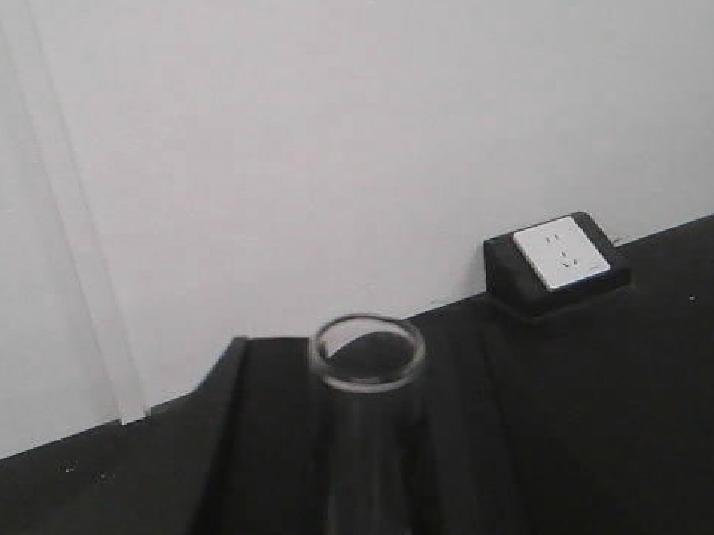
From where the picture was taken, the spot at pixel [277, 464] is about 9.3 centimeters away.
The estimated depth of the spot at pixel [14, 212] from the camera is 69.0 centimeters.
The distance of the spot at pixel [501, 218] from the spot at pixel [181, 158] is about 40.4 centimeters.
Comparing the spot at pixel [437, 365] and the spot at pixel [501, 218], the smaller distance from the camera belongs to the spot at pixel [437, 365].
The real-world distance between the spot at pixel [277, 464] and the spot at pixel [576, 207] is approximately 91.9 centimeters.
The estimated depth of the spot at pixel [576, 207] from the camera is 95.8 centimeters.
